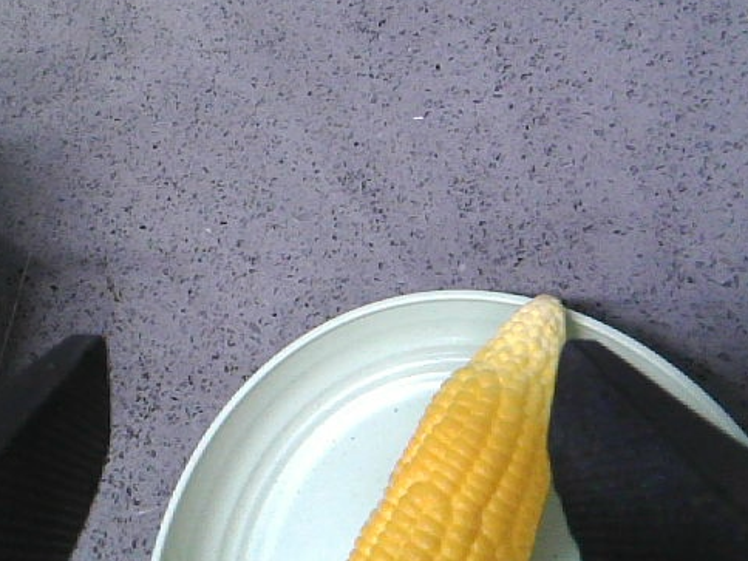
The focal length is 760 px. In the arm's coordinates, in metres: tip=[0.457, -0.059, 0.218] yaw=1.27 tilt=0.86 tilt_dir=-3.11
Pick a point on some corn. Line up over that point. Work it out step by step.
Corn: at (452, 527)
Where the gripper would land: (467, 468)
Gap right in the picture ≈ -0.004 m
Gap up in the picture ≈ -0.015 m
Picture right, in the arm's axes = (cos(yaw), sin(yaw)) = (cos(1.27), sin(1.27)) = (0.296, 0.955)
Picture up, in the arm's axes = (-sin(yaw), cos(yaw)) = (-0.955, 0.296)
Move = gap right × picture right + gap up × picture up = -0.004 × (0.296, 0.955) + (-0.015) × (-0.955, 0.296) = (0.013, -0.008) m
Target = tip + move = (0.457, -0.059) + (0.013, -0.008) = (0.470, -0.067) m
Distance to move = √(0.013² + (-0.008)²) = 0.015 m
Lined up before moving (within 0.02 m)? 0.015 < 0.02, so yes
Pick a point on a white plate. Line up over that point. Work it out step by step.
White plate: at (280, 486)
Where the gripper would land: (467, 468)
Gap right in the picture ≈ -0.072 m
Gap up in the picture ≈ 0.000 m
Picture right, in the arm's axes = (cos(yaw), sin(yaw)) = (cos(1.27), sin(1.27)) = (0.296, 0.955)
Picture up, in the arm's axes = (-sin(yaw), cos(yaw)) = (-0.955, 0.296)
Move = gap right × picture right + gap up × picture up = -0.072 × (0.296, 0.955) + 0.000 × (-0.955, 0.296) = (-0.021, -0.069) m
Target = tip + move = (0.457, -0.059) + (-0.021, -0.069) = (0.436, -0.128) m
Distance to move = √((-0.021)² + (-0.069)²) = 0.072 m
Lined up before moving (within 0.02 m)? 0.072 ≥ 0.02, so no
